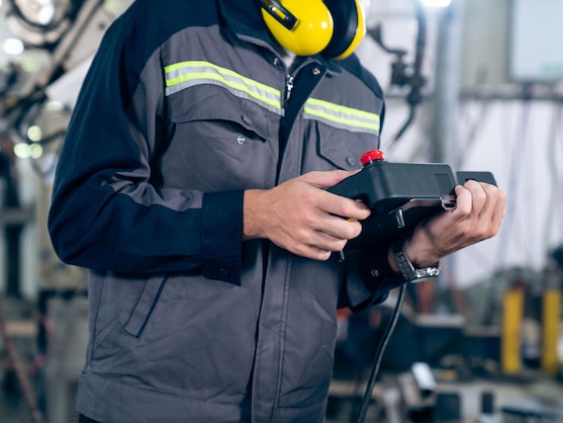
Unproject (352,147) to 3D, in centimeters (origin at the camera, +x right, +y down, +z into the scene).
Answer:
(13, -12, 104)

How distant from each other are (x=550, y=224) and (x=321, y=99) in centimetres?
398

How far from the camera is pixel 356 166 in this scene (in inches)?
41.1

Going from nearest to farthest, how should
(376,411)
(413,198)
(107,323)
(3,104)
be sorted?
(413,198), (107,323), (3,104), (376,411)

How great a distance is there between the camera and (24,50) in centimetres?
175

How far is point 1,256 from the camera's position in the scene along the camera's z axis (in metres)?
4.03

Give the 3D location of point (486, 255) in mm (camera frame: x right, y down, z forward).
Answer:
(1600, 343, 4399)

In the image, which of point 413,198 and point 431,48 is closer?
point 413,198

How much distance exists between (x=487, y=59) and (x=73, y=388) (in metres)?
3.77

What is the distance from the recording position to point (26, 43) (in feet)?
5.55

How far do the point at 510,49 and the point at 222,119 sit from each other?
13.0ft

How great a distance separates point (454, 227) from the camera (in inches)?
33.6

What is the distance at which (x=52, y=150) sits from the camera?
222 centimetres

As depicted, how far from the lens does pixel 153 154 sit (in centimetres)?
88

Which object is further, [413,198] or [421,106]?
[421,106]

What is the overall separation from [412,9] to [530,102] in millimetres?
1174

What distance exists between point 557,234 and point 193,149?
13.8 ft

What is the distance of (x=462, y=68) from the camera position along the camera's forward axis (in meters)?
4.42

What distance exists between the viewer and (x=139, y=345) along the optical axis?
0.85 meters

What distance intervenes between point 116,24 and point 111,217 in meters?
0.32

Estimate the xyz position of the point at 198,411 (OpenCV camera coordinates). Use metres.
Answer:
(-0.12, 0.30, 0.85)

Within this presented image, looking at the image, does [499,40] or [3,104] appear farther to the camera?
[499,40]

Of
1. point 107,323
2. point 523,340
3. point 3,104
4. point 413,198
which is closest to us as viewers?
point 413,198
